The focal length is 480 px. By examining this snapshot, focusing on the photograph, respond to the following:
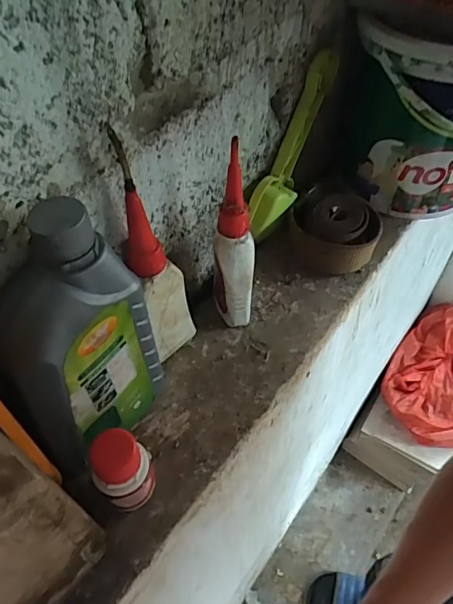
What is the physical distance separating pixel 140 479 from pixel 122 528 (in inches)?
2.15

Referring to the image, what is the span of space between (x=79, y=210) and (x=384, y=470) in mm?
1239

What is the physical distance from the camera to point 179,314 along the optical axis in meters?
0.43

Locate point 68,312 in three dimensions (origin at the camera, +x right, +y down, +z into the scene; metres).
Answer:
(-0.093, 0.006, 0.282)

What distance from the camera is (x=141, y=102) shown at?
339 mm

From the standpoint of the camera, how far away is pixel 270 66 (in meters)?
0.42

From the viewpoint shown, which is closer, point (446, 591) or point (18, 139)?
point (18, 139)

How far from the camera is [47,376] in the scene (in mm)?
287

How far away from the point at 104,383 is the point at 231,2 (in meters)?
0.28

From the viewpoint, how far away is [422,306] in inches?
48.86

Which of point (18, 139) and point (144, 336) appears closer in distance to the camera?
point (18, 139)

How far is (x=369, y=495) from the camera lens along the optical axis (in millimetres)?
1269

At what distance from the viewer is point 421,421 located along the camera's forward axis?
115.0 centimetres

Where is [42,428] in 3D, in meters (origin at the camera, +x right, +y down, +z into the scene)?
(-0.125, 0.086, 0.325)

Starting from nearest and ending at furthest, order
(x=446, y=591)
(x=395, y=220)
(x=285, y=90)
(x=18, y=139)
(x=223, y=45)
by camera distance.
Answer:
(x=18, y=139) → (x=223, y=45) → (x=446, y=591) → (x=285, y=90) → (x=395, y=220)

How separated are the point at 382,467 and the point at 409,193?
37.12 inches

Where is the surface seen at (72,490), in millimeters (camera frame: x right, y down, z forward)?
(-125, 153, 388)

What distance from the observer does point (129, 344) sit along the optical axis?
0.34 meters

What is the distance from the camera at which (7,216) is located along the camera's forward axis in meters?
0.28

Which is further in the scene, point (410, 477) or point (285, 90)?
point (410, 477)

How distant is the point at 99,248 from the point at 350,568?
118.1cm

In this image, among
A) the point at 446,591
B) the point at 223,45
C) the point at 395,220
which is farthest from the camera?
the point at 395,220

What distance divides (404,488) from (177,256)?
1.10 m
